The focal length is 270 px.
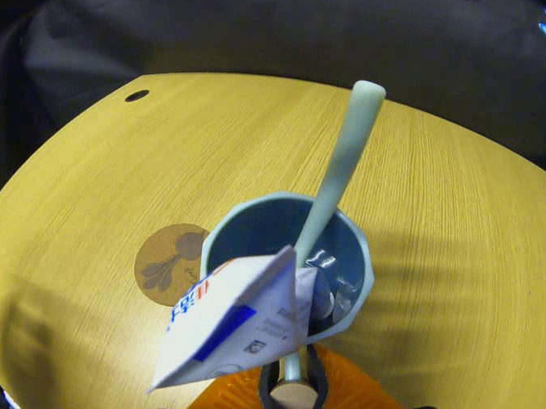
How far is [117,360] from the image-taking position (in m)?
0.148

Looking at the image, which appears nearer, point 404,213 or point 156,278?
point 156,278

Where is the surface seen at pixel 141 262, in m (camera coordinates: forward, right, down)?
(0.206, -0.119, 0.054)

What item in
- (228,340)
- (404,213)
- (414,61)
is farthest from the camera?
(414,61)

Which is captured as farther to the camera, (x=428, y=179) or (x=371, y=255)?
(x=428, y=179)

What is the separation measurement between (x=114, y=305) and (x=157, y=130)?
270mm

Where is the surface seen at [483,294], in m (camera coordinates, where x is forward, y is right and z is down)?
(0.169, 0.197, 0.088)

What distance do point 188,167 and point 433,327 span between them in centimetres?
30.0

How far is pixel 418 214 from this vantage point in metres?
0.231

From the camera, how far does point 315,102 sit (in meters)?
0.372

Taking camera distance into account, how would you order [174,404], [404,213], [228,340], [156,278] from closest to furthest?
[228,340] < [174,404] < [156,278] < [404,213]

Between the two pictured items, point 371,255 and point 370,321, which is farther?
point 371,255

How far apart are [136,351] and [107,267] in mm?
93

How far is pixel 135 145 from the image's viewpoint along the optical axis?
317 mm

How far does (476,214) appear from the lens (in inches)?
9.03

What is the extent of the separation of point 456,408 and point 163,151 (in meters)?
0.435

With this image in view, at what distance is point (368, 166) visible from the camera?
0.903 ft

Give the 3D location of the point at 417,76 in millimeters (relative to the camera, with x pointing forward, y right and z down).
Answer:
(325, 223, -249)

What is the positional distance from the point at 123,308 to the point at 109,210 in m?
0.126

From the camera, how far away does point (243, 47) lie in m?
0.393

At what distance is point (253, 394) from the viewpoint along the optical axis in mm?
74

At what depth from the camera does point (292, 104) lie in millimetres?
366

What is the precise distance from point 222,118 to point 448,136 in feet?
1.124
